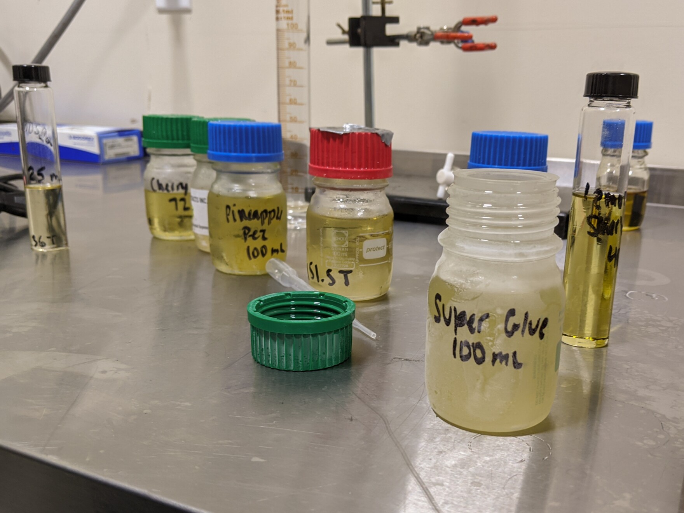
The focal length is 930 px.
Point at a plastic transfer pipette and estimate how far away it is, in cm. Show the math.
Position in the image: (300, 285)
Edge pixels: (266, 262), (376, 336)
Size in the image = sqrt((376 - 266)^2 + (336 - 262)^2) = 133 px
Physical size: about 8.1 cm
Depth = focal length * physical size / size in the image = 930 * 8.1 / 133 = 56.6 cm
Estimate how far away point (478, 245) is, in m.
0.393
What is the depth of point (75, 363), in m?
0.455
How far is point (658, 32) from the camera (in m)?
0.779
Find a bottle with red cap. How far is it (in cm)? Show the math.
Position in the image: (350, 212)
Edge pixels: (349, 124), (350, 298)
Size in the image = sqrt((350 - 349)^2 + (298 - 124)^2) = 174 px
Physical size: about 9.8 cm
Depth = focal length * physical size / size in the image = 930 * 9.8 / 174 = 52.4 cm
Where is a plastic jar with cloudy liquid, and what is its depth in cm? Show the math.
Position in the image: (495, 302)
Edge pixels: (487, 431), (505, 171)
Size in the image = sqrt((505 - 487)^2 + (431 - 171)^2) = 261 px
Physical size: about 11.0 cm
Depth = focal length * physical size / size in the image = 930 * 11.0 / 261 = 39.2 cm
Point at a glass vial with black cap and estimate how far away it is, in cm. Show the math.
Position in the image: (597, 207)
Edge pixels: (583, 347), (611, 72)
Size in the image = sqrt((611 - 583)^2 + (347 - 72)^2) = 276 px
Physical size: about 13.9 cm
Depth = focal length * physical size / size in the image = 930 * 13.9 / 276 = 46.8 cm
